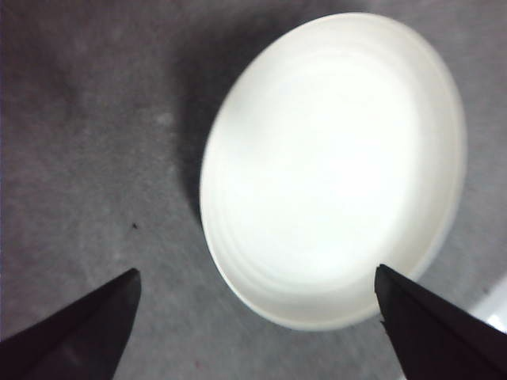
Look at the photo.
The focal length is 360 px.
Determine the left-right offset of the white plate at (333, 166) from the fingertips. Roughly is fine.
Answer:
5 cm to the right.
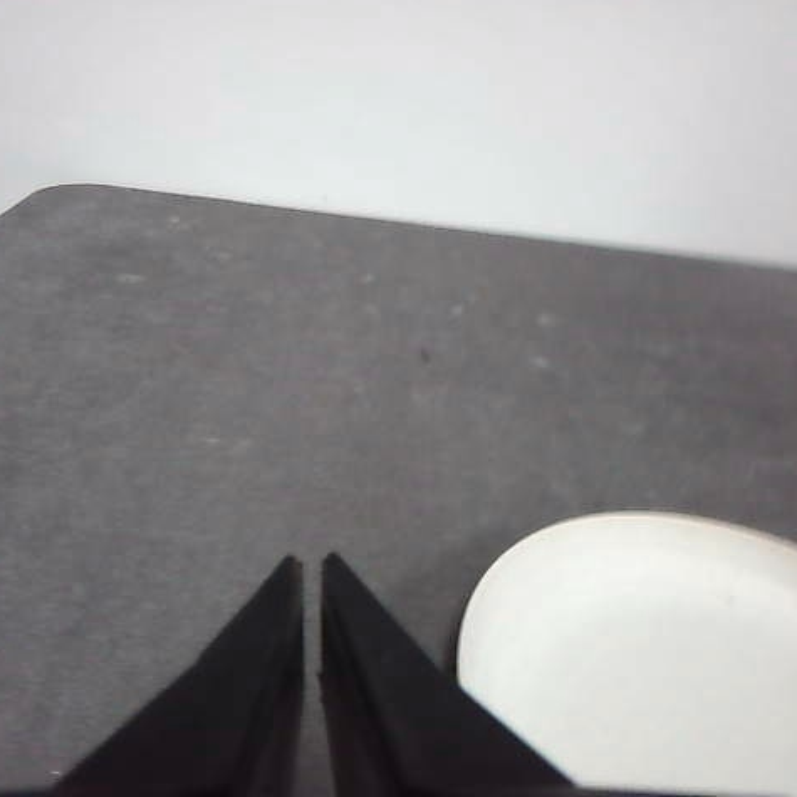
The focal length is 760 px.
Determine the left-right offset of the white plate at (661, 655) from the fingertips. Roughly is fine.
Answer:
13 cm to the right.
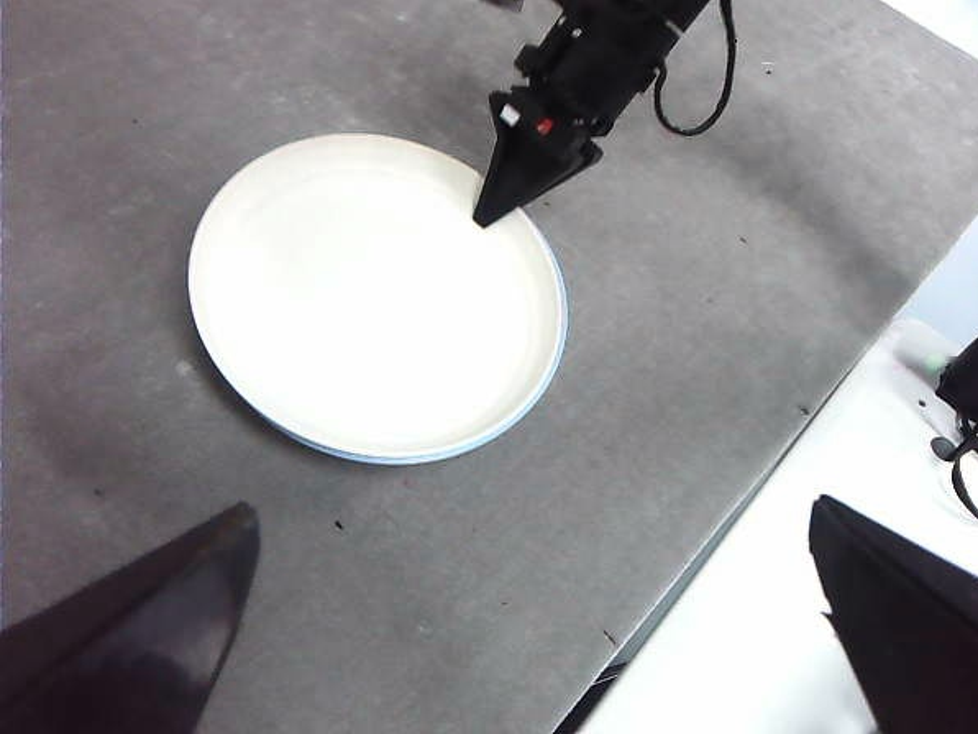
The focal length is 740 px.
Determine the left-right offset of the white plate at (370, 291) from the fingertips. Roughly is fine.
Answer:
11 cm to the left.
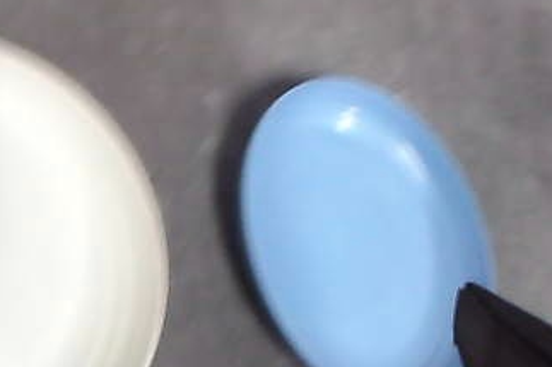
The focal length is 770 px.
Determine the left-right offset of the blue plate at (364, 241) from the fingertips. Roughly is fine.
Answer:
12 cm to the right.
